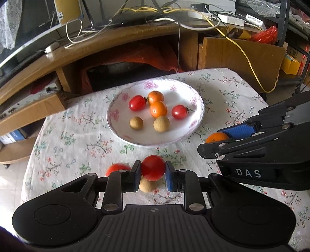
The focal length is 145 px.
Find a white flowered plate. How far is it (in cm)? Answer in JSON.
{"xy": [120, 108], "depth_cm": 29.0}
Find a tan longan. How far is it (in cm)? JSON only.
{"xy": [146, 185], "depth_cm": 18.4}
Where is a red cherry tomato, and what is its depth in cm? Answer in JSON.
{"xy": [153, 167], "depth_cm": 13.9}
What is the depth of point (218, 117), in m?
0.270
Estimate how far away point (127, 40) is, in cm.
30.6
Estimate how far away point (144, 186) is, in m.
0.184
